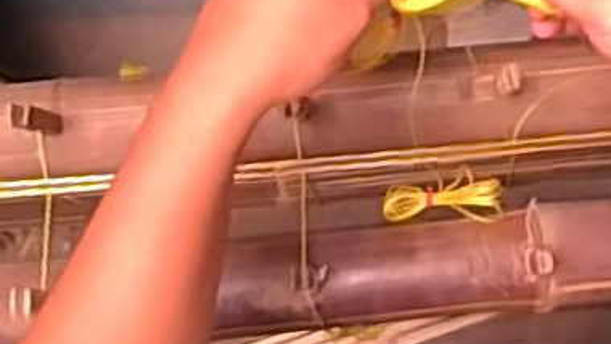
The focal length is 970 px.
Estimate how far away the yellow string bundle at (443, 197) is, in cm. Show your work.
Opposite edges: (382, 200), (502, 195)
True span: about 8.3 cm
Span in the image = sqrt((502 - 382)^2 + (200 - 195)^2) = 120 px
Depth = focal length * true span / span in the image = 970 * 8.3 / 120 = 67.1 cm
